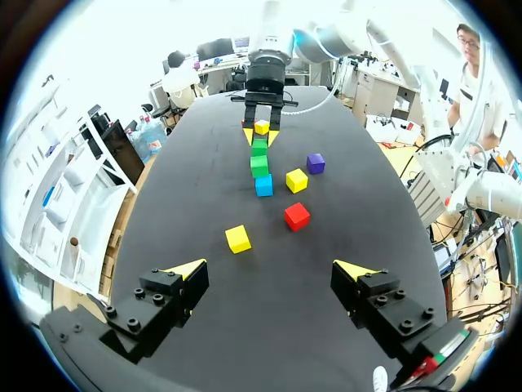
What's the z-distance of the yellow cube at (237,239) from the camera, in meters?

0.250 m

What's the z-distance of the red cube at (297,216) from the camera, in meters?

0.268 m

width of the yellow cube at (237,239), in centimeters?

3.4 cm

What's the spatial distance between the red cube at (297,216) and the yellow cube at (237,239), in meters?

0.099 m

